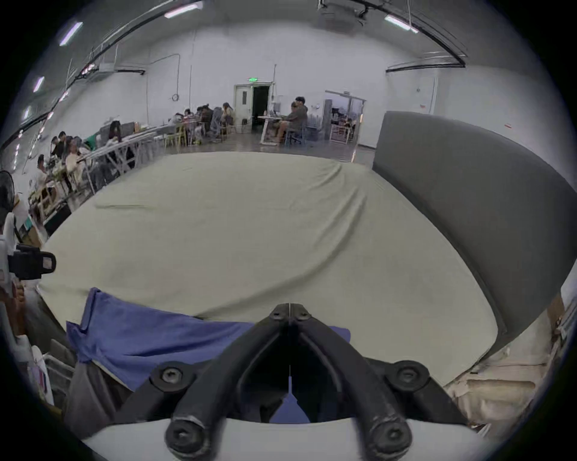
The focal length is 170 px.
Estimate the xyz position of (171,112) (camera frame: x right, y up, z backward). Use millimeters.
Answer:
(-5036, 5081, -5062)

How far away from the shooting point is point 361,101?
17.001ft

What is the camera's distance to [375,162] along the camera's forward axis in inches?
46.65

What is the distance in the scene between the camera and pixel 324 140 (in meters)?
6.06

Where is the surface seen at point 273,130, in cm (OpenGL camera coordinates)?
(-39.3, 271.5, -412.8)

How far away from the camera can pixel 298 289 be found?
1.087 feet

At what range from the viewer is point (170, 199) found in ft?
1.89

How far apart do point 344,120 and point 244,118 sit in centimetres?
400.5

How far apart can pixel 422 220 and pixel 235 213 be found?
79.4 centimetres

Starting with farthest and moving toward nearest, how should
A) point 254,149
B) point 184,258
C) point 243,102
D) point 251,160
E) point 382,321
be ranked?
1. point 243,102
2. point 254,149
3. point 251,160
4. point 184,258
5. point 382,321

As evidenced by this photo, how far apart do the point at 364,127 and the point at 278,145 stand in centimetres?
437.7

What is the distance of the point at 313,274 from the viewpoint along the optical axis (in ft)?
1.20

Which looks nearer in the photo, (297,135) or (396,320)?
(396,320)

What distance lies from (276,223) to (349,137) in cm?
739.1

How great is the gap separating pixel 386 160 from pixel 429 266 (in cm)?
92.9

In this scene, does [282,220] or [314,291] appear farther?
[282,220]

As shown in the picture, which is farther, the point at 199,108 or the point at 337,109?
the point at 337,109

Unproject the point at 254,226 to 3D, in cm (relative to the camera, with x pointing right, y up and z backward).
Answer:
(-10.0, 1.3, -48.9)

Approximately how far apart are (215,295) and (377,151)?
1.43 metres

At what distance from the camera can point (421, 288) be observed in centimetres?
33.4

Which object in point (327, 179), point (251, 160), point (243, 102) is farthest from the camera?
point (243, 102)

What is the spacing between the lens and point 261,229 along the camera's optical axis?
0.48m

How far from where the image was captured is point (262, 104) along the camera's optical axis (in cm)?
539.9
